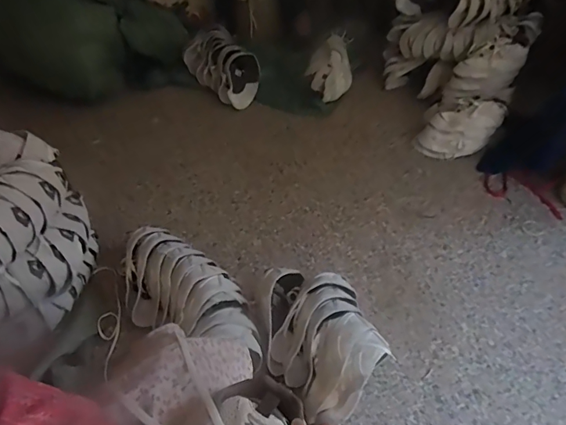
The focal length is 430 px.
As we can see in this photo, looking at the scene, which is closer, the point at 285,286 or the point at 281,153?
the point at 285,286

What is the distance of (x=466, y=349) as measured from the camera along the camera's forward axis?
0.965 metres

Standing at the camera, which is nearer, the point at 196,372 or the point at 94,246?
the point at 196,372

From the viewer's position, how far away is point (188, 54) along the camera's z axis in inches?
72.98

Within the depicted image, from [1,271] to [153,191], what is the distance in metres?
0.580

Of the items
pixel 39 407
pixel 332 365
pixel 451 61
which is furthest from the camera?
pixel 451 61

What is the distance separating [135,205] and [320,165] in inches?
23.73

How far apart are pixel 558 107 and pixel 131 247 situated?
1.288 m

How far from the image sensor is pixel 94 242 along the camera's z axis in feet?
3.501

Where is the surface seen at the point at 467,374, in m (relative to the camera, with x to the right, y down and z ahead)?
(0.388, 0.343, 0.924)

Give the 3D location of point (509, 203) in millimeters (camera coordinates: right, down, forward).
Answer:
(653, -22, 1303)

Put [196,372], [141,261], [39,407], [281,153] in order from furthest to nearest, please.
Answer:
[281,153] > [141,261] > [196,372] > [39,407]

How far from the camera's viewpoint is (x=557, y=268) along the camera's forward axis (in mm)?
1136

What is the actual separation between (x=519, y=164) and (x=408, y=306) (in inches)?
26.09

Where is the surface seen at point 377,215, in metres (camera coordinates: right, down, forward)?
(0.269, 0.012, 1.259)

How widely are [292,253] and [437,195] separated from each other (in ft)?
1.606

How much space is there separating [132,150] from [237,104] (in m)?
0.457

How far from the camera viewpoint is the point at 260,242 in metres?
1.177

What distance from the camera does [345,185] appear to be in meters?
1.343

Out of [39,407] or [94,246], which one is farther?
[94,246]

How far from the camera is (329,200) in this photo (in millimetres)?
1298

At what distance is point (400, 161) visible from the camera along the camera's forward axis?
143.6 centimetres

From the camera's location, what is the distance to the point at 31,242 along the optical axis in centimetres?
83.3
